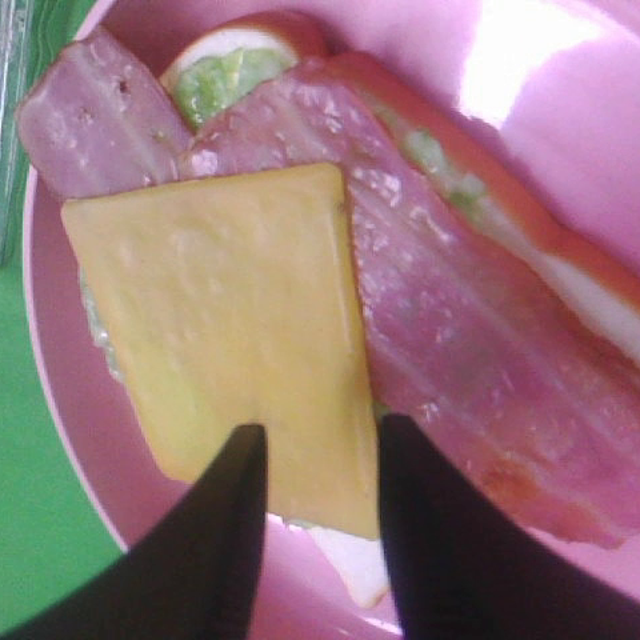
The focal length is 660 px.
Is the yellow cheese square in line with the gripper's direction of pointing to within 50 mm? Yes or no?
yes
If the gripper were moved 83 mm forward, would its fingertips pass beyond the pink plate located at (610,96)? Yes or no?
yes
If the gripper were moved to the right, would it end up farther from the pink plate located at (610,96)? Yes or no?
no
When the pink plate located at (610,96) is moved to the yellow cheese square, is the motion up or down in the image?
down
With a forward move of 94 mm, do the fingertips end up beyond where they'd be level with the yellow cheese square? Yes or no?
yes
